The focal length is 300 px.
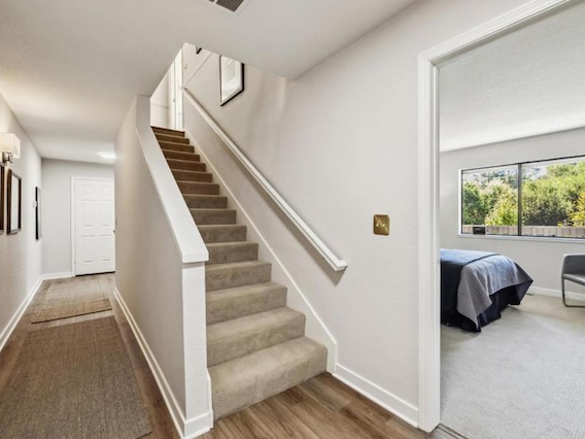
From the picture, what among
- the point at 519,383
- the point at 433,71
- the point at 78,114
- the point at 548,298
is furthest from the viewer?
the point at 548,298

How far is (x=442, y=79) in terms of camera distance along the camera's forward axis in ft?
8.83

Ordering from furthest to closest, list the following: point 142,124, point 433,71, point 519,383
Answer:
point 142,124 → point 519,383 → point 433,71

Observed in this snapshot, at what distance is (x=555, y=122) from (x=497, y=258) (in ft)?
6.36

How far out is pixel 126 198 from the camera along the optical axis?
3.34 m

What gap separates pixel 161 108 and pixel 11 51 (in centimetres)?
481

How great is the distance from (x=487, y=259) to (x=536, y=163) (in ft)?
7.36

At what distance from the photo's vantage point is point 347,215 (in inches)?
80.0

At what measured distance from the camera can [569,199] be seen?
4.07 meters

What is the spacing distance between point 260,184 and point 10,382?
91.3 inches

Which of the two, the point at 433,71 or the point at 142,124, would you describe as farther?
the point at 142,124

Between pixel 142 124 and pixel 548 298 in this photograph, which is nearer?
pixel 142 124

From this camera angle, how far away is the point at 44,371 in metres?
2.32

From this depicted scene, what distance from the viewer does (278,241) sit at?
274 centimetres

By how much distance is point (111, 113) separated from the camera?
3.30 meters

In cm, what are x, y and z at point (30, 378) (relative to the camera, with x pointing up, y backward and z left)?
(-113, -222, 185)

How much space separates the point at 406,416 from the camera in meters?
1.66

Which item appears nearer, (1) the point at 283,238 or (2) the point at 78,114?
(1) the point at 283,238

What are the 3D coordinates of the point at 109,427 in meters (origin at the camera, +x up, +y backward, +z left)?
(-1.12, -1.67, 0.98)

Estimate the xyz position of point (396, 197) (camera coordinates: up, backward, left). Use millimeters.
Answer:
(128, -1703, -602)

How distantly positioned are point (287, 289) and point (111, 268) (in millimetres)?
5335

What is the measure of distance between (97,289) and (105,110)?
3.08 meters

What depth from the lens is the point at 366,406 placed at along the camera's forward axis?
1.78 metres
